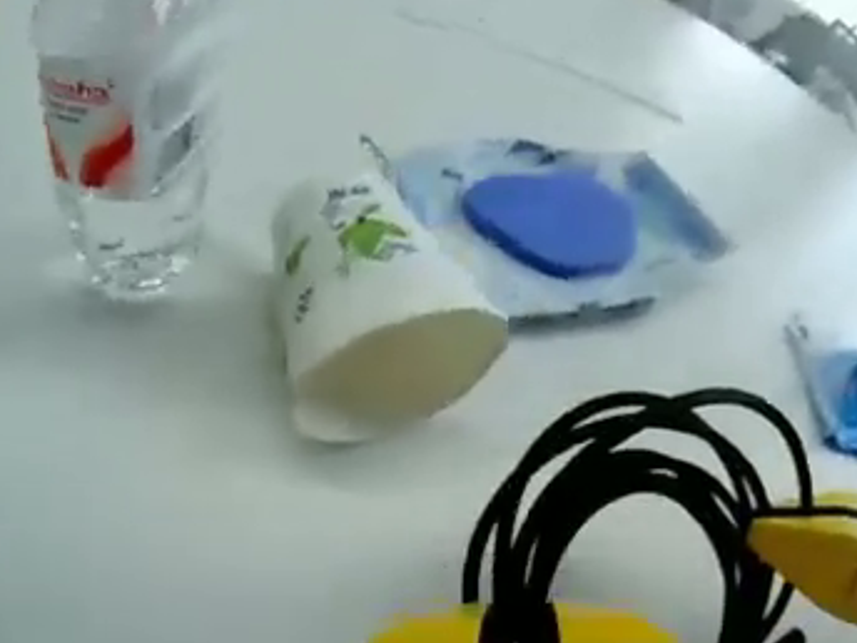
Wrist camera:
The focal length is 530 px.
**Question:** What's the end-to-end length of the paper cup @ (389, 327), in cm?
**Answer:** 9.2 cm.

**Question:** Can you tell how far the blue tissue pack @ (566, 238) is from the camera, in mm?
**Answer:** 269 mm.

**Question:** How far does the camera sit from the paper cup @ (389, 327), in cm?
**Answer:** 14.4 cm.

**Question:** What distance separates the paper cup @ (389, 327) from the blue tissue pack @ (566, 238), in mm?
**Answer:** 154 mm.

